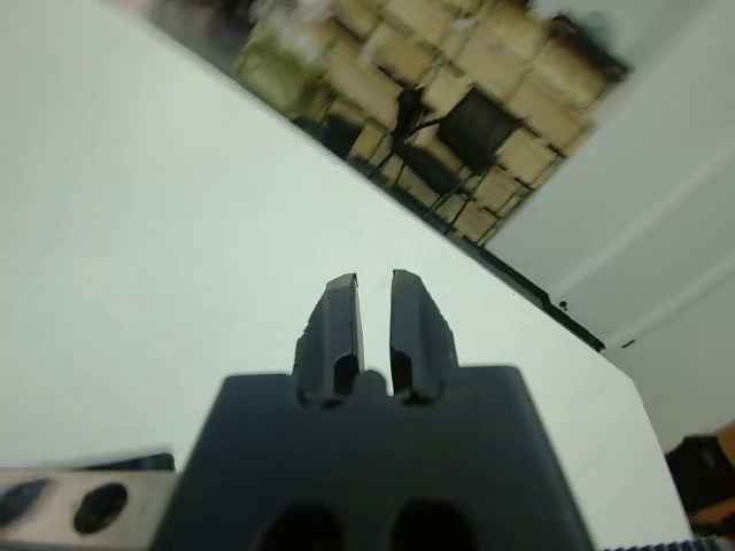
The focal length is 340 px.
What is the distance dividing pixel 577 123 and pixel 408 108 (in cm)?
107.9

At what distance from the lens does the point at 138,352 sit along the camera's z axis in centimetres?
18.9

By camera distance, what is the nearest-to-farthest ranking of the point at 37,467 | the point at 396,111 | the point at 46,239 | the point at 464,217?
the point at 37,467
the point at 46,239
the point at 396,111
the point at 464,217

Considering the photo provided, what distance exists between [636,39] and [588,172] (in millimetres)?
778

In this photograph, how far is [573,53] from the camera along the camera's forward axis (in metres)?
2.052

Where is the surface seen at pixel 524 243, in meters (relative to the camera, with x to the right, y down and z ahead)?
(1.051, -0.367, 2.477)

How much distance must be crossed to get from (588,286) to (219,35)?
136.83 inches

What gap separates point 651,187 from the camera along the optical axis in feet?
6.909

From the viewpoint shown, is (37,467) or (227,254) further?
(227,254)

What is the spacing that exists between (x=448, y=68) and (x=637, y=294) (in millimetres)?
1990

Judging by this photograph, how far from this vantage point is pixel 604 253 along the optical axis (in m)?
2.336

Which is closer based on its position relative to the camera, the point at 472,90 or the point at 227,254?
the point at 227,254

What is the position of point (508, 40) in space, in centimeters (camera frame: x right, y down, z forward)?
(79.5, -157.1, 209.0)

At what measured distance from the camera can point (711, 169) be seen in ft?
6.452

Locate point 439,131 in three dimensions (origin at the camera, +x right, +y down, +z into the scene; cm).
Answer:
(37.4, -102.2, 213.5)

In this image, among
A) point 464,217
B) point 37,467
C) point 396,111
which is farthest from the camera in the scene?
point 464,217

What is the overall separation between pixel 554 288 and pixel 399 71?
1.908 m

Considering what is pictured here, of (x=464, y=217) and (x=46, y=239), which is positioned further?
(x=464, y=217)

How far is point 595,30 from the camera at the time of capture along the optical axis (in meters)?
1.985

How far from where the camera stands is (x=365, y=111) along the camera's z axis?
224.4 cm

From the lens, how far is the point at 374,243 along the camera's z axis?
1.396 feet

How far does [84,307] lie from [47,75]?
0.290 m

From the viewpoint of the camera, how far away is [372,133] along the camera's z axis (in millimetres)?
2288
